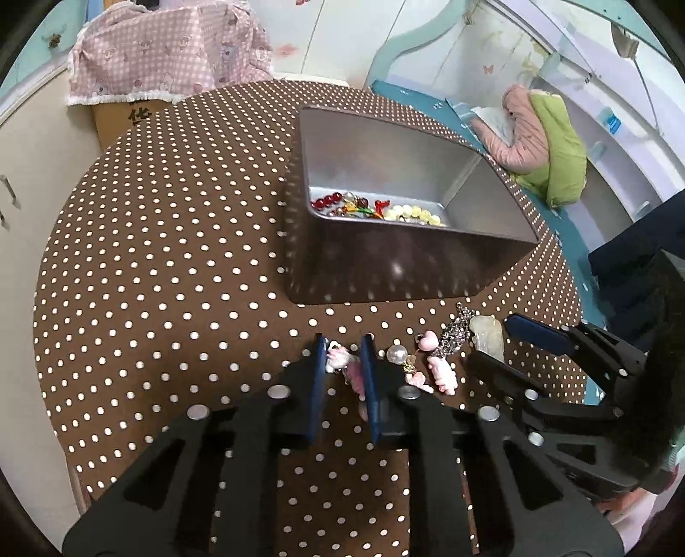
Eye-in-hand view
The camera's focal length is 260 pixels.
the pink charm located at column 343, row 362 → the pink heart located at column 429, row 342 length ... 5.2 centimeters.
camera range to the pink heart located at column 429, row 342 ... 14.1 centimeters.
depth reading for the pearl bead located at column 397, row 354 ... 13.4 centimeters.
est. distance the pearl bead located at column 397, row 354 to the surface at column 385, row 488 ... 7.5 centimeters.
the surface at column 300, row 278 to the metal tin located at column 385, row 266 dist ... 4.0 centimeters.
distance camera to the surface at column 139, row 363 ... 9.9 centimeters.
